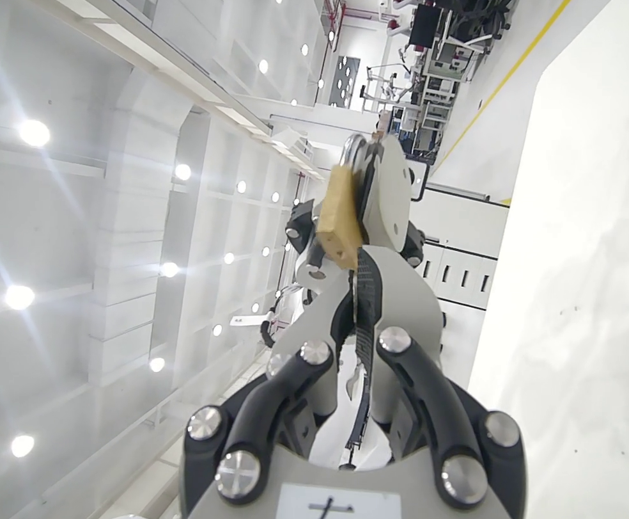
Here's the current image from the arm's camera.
Roughly how far is the surface at <544, 51> from the surface at <512, 11> in the actual scene? Reply in plain English.
Answer: The vector from the surface at <544, 51> to the surface at <512, 11> has a length of 158.4 cm.
Roughly how far is the surface at <485, 11> from the surface at <551, 285> in the actual scene? Reply in plain English.
Answer: The vector from the surface at <485, 11> to the surface at <551, 285> has a length of 427.0 cm.
Roughly how far is the surface at <622, 133> from the surface at <535, 203> in the actual scene? Reply in plain English.
Answer: The vector from the surface at <622, 133> to the surface at <535, 203> has a length of 15.2 cm.
For this image, determine the depth of the surface at <512, 11>. Reply in plain English.
Answer: In this image, the depth of the surface at <512, 11> is roughly 302.5 cm.
how far away is the surface at <544, 51> from the camera in this shot
Reply in plain English.
Answer: The depth of the surface at <544, 51> is 205.9 cm.
Judge whether the surface at <485, 11> lies more than 100 cm away from the camera.
Answer: yes
From where the camera is, is the surface at <551, 285> the more distant one compared to the surface at <535, 203>?
Answer: no
What's the z-distance of the surface at <574, 493> from the camera? Reply in plain English.
Answer: The surface at <574, 493> is at a depth of 21.5 cm.
